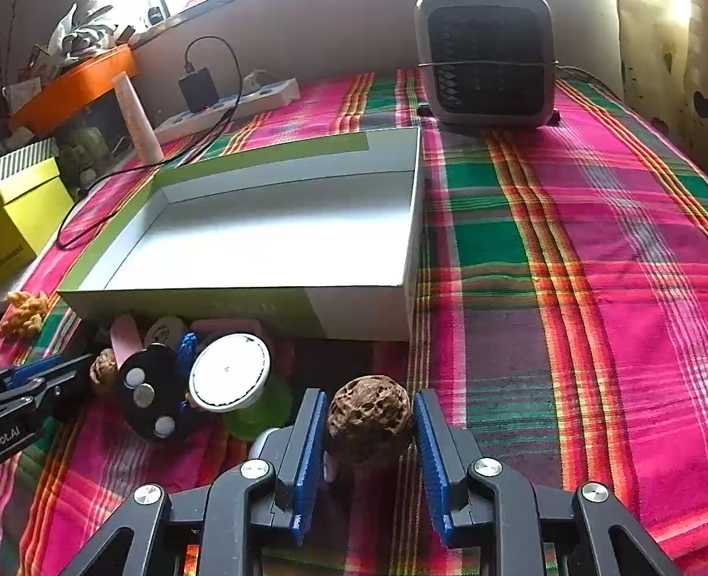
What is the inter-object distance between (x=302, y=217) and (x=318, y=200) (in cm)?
1.9

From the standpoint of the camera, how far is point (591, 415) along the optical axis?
11.0cm

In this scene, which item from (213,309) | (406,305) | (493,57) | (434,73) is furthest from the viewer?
(434,73)

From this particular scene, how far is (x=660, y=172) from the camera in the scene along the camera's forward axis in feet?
0.680

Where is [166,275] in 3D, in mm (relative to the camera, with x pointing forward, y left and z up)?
(227, 131, 10)

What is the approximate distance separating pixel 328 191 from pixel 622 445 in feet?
0.755

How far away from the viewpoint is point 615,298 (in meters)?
0.142

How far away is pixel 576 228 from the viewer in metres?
0.180

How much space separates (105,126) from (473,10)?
2.057ft

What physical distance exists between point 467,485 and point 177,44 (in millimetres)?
775

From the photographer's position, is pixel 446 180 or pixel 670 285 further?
pixel 446 180

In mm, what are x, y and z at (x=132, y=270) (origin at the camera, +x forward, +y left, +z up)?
(244, 173, 16)

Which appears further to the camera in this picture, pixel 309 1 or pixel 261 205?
pixel 309 1

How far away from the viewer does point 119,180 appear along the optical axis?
43.8 cm

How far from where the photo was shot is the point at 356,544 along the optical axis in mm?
100

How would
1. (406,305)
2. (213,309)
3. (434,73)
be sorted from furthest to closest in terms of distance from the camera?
1. (434,73)
2. (213,309)
3. (406,305)

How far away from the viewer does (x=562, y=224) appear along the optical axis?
18.4cm

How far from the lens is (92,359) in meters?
0.167

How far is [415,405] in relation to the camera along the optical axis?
0.357 feet

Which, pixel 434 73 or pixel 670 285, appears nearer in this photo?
pixel 670 285

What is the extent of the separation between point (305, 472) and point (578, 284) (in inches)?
5.94

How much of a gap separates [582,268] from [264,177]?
23.2 centimetres

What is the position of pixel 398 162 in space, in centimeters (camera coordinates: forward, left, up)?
(24.3, -3.1, 8.8)
